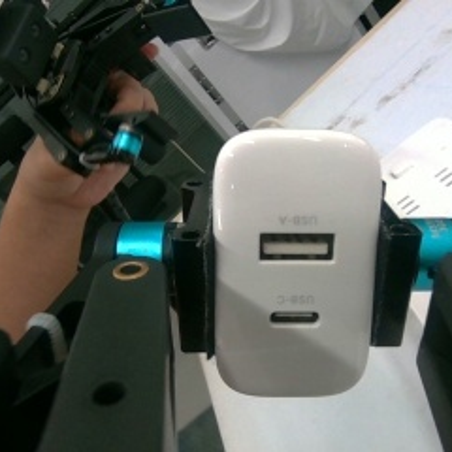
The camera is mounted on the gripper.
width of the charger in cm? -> roughly 3.3 cm
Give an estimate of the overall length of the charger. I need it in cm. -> roughly 5.7 cm
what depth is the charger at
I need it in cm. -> roughly 8.3 cm
